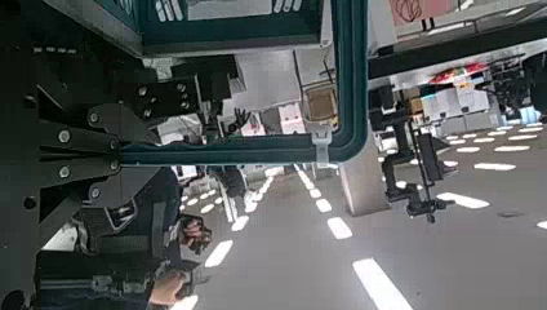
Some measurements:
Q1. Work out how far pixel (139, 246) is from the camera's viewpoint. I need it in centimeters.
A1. 94.3 centimeters

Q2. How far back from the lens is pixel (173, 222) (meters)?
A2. 1.012 meters

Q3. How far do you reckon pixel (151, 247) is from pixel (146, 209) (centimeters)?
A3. 12.9 centimeters

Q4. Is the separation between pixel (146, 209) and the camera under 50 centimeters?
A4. No

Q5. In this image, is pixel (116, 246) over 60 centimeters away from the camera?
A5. Yes

